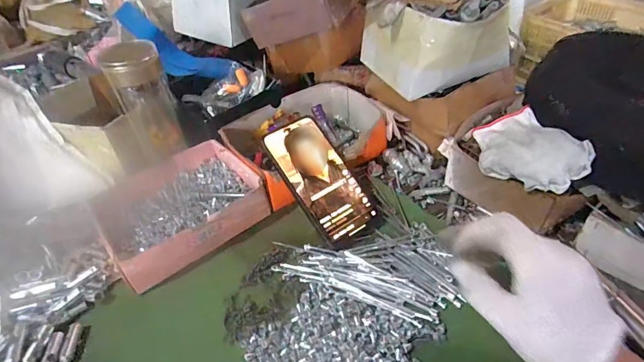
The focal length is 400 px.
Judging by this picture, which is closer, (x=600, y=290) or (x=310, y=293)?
(x=600, y=290)

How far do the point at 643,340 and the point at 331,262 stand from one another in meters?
0.279

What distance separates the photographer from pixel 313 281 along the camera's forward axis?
1.366ft

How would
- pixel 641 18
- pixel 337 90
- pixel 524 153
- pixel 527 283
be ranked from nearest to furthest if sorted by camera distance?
pixel 527 283
pixel 524 153
pixel 337 90
pixel 641 18

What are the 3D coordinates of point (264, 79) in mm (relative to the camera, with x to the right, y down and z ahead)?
(-84, -148, 583)

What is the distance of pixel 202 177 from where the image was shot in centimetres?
53.0

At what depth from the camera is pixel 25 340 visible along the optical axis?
1.268ft

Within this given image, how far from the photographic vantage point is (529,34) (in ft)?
4.358

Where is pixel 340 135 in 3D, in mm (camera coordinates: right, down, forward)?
(28, -67, 585)

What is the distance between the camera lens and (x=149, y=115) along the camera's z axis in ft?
1.652

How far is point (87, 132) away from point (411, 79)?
0.411 m

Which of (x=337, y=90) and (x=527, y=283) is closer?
(x=527, y=283)

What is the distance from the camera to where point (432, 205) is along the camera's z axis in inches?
19.23

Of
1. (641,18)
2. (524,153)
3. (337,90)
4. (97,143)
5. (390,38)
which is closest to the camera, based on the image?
(524,153)

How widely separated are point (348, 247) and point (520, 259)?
8.22 inches

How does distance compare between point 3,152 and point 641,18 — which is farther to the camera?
point 641,18

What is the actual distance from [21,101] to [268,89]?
323mm

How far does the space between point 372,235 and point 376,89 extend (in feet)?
0.742

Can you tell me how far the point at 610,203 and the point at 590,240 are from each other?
39mm

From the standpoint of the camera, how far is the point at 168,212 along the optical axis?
489mm

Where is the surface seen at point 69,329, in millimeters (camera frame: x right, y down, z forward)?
(-251, 148, 398)

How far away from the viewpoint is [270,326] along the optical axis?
38.6 centimetres

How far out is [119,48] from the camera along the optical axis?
17.66 inches
